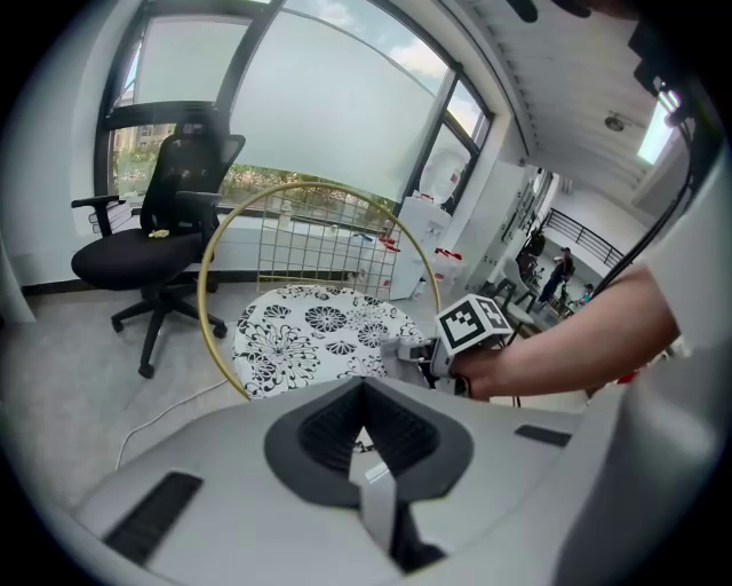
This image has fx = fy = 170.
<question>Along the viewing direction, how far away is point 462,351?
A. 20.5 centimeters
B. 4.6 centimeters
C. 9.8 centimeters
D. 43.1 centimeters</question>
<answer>A.</answer>
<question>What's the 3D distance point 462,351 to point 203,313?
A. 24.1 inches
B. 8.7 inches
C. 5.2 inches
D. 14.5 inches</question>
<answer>D.</answer>
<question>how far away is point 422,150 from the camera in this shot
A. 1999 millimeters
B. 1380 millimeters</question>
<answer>B.</answer>
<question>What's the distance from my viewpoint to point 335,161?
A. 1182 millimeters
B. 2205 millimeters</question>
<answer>A.</answer>
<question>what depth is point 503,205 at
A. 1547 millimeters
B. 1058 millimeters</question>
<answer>A.</answer>
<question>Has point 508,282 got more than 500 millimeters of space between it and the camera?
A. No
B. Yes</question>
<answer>B.</answer>
